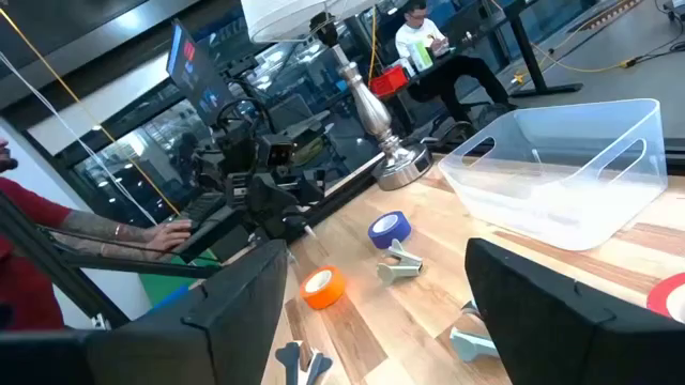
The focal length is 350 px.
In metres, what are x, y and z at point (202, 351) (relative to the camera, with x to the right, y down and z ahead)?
(-0.024, 0.026, 0.056)

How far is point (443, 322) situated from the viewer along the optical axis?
0.33 meters

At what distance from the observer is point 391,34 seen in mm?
2994

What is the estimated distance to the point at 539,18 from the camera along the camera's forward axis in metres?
4.33

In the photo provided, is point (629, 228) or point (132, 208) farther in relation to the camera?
point (132, 208)

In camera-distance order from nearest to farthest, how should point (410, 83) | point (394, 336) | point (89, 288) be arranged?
point (394, 336), point (89, 288), point (410, 83)

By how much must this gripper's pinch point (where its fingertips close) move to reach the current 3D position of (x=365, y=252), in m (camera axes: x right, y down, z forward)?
(0.014, 0.073, 0.427)

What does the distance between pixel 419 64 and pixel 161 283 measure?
2922 mm

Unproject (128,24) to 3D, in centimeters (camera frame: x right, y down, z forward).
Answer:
(-204.0, -156.8, 315.6)

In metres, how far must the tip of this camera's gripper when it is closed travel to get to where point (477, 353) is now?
0.21

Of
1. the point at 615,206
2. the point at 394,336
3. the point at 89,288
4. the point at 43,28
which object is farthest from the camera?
the point at 43,28

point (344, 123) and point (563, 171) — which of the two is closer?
point (563, 171)

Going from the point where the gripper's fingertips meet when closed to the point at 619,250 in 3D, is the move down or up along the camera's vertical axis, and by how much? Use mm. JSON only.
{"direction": "down", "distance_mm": 31}

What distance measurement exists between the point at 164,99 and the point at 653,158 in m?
3.85

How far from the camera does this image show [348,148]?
3.86 m

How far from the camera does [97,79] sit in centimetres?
319.0

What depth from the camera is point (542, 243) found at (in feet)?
1.16

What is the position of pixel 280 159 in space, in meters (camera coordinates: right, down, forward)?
(-0.120, -0.059, 0.602)

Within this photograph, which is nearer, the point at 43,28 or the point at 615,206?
the point at 615,206

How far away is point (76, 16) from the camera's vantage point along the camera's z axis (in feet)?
9.87

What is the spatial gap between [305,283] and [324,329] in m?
0.09

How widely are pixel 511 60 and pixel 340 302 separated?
189.30 inches

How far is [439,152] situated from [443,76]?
7.747 ft

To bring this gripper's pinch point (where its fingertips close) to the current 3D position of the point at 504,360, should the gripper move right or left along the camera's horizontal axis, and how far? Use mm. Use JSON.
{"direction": "right", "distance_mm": 29}

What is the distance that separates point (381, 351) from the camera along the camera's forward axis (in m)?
0.34

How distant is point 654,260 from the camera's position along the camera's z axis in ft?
0.89

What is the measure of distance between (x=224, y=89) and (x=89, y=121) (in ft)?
9.12
